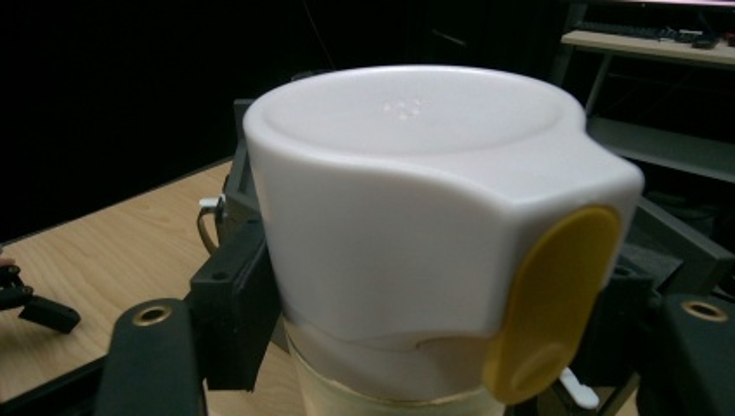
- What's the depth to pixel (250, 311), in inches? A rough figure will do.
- 3 in
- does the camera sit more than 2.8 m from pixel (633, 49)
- nope
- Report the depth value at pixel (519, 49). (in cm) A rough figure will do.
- 185 cm
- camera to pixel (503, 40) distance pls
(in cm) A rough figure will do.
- 186 cm
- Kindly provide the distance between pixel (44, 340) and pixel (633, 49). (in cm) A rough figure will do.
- 161 cm
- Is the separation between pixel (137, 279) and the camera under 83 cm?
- yep
